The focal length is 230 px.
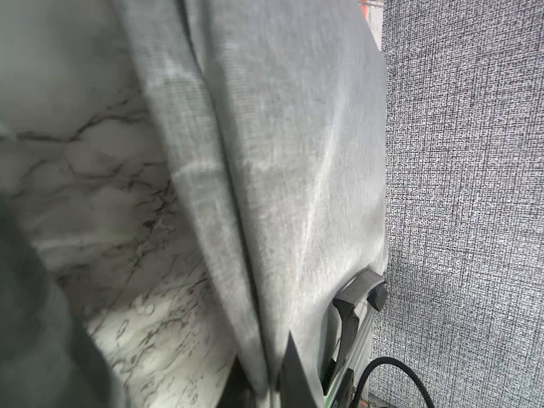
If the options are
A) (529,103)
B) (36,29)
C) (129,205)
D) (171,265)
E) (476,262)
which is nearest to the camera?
(36,29)

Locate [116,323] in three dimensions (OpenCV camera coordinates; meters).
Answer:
(-0.065, 0.047, 0.090)

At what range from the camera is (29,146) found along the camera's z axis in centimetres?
6.2

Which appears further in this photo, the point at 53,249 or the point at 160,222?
the point at 160,222

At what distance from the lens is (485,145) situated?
45.7 cm

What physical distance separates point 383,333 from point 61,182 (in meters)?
0.73

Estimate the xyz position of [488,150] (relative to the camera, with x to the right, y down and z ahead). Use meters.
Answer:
(0.404, -0.094, 0.456)

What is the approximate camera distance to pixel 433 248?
524mm

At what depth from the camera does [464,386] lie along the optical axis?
0.54 meters

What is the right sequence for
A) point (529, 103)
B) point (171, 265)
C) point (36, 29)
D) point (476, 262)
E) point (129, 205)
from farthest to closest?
point (476, 262)
point (529, 103)
point (171, 265)
point (129, 205)
point (36, 29)

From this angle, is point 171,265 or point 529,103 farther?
point 529,103

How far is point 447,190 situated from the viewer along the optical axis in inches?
19.55

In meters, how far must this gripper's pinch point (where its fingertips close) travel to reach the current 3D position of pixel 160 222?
0.06

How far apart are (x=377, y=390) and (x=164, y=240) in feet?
2.57

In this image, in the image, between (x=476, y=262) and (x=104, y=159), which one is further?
(x=476, y=262)

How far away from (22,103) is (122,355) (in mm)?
94

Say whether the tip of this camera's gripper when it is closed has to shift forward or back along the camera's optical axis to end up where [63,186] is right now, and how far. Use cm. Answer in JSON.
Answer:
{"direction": "back", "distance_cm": 2.5}

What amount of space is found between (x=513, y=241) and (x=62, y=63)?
65.5 cm

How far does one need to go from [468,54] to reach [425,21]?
103mm

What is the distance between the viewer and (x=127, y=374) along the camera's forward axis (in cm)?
9.6

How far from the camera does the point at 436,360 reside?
0.56 m

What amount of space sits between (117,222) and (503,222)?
62.1cm

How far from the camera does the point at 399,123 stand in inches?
20.60

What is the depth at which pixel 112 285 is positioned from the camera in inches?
3.44

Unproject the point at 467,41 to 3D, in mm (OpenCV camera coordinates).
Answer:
(359, -282, 448)

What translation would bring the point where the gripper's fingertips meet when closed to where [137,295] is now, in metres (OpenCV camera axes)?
(-0.054, -0.013, 0.002)

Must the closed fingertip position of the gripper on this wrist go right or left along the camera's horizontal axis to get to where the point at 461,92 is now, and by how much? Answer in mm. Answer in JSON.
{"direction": "right", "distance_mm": 367}
